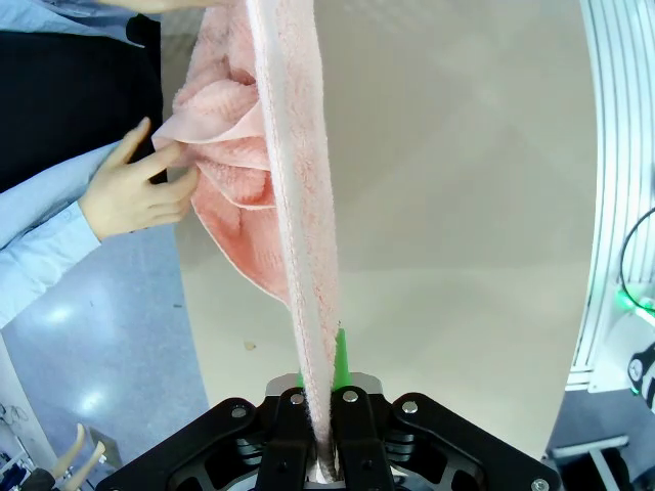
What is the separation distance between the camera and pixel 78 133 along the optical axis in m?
0.367

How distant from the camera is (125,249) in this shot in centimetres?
158.0

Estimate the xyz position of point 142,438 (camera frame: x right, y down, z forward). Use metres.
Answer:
(-1.154, 1.173, 1.925)

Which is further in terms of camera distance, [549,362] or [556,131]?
[549,362]

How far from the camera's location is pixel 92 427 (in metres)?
2.027

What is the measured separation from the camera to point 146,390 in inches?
70.55

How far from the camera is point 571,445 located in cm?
149.6

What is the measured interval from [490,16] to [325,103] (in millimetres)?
243

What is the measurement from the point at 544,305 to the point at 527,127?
0.239m

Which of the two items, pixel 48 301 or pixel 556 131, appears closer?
pixel 556 131

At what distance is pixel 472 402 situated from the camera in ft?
1.659

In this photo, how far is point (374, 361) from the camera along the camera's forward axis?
1.696ft

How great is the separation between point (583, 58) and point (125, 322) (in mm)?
2015

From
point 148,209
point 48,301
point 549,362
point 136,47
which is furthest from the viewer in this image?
point 48,301

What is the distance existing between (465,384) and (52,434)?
10.944 ft

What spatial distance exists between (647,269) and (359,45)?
657mm

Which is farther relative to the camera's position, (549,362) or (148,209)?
(549,362)

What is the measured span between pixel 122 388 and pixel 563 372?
2.162 m

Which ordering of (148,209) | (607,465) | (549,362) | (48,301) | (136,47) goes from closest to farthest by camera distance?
(148,209) < (136,47) < (549,362) < (607,465) < (48,301)

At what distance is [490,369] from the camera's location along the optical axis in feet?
1.597

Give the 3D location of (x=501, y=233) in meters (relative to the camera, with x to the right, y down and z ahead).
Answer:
(0.223, -0.022, 0.437)

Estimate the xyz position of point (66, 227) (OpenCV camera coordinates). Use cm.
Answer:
(-29.4, -2.7, 34.7)

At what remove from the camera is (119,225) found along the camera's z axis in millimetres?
379
